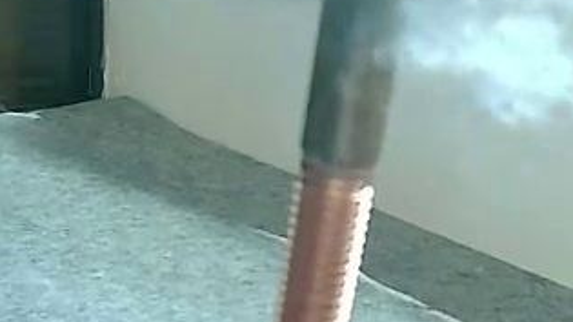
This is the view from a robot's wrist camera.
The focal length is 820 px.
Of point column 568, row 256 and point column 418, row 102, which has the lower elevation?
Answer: point column 568, row 256
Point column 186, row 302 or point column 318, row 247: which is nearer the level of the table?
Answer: point column 186, row 302
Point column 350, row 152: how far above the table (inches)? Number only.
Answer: 7.5
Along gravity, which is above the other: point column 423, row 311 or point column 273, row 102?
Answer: point column 273, row 102
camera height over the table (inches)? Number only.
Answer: 8.7
